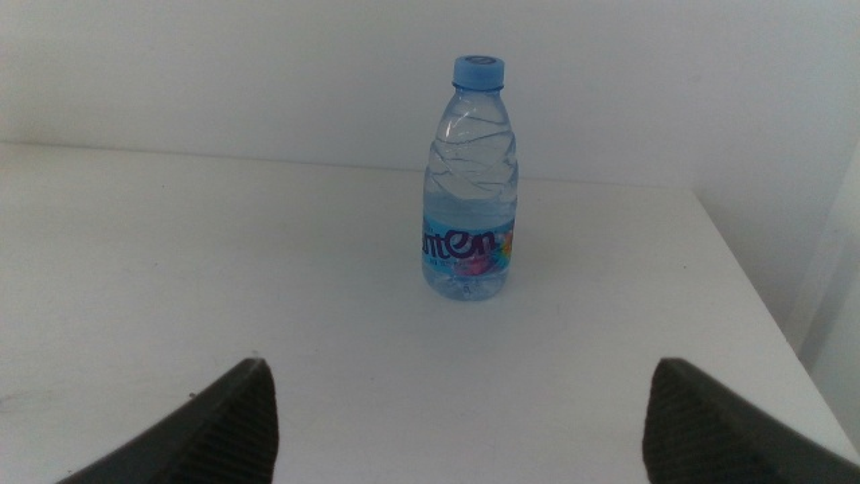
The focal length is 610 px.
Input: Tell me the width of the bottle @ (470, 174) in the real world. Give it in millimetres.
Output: 62 mm
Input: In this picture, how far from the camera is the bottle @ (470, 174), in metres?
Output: 0.392 m
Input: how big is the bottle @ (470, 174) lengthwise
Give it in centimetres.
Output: 16.5 cm
